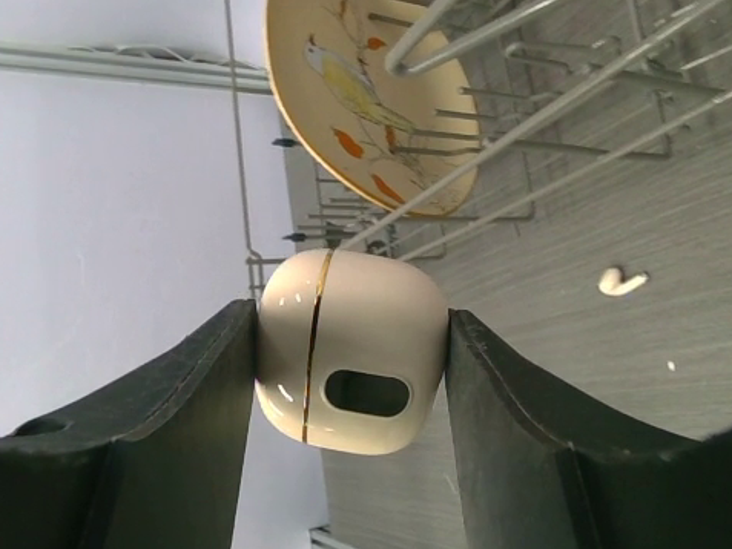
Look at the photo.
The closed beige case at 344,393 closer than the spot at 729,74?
Yep
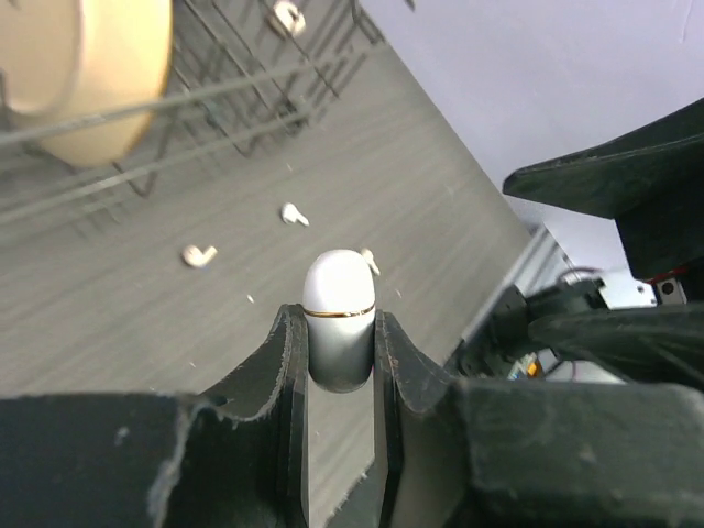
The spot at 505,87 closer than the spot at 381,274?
Nope
